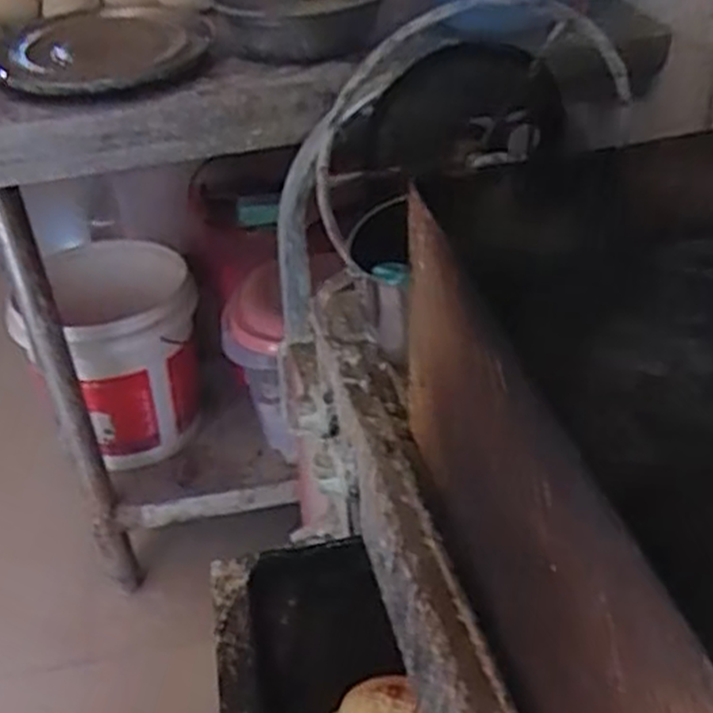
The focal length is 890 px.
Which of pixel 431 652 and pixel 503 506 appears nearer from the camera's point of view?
pixel 503 506

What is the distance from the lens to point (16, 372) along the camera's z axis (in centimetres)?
118.2

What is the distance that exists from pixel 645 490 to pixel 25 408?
944mm

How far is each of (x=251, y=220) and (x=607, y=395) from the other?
891 millimetres

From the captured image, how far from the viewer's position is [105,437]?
1221 mm

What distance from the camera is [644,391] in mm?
511

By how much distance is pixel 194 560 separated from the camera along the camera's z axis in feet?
4.306

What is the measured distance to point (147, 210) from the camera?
1594 millimetres

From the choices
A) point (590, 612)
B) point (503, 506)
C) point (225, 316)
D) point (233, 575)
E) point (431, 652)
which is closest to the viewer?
point (590, 612)

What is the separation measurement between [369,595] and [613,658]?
1.132 ft

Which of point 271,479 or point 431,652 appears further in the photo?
point 271,479

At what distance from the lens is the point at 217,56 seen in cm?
93.0

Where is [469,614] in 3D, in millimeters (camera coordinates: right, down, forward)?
(68, 155, 533)

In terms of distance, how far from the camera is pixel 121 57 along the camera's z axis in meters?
0.947

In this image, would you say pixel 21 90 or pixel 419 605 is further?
pixel 21 90

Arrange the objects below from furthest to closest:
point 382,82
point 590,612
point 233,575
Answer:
point 382,82 > point 233,575 > point 590,612

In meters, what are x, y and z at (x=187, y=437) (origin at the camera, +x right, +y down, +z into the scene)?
(-0.243, 0.116, 1.266)

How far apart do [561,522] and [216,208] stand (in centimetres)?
110.1

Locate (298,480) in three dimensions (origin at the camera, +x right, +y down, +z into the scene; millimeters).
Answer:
(-81, 173, 1235)

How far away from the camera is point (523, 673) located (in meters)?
0.483

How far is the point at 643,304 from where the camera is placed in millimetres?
554

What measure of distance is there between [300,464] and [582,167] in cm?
74.7

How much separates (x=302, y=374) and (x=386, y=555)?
1.173 ft
